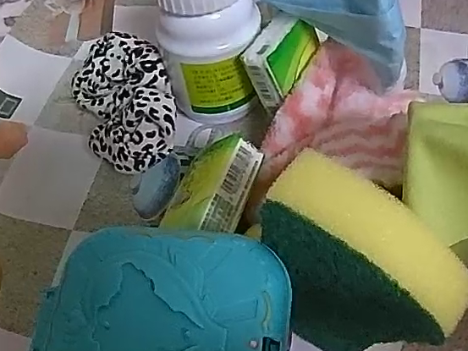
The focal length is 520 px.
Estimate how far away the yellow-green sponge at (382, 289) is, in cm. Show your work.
Actual size ≈ 7.6 cm
Edge pixels: (259, 208), (449, 334)
Apparent size = √((449 − 259)² + (334 − 208)²) = 228 px
Depth = focal length × actual size ÷ apparent size = 520 × 7.6 ÷ 228 = 17.3 cm
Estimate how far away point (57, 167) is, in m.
0.296
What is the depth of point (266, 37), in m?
0.266
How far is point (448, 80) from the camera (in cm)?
33.5
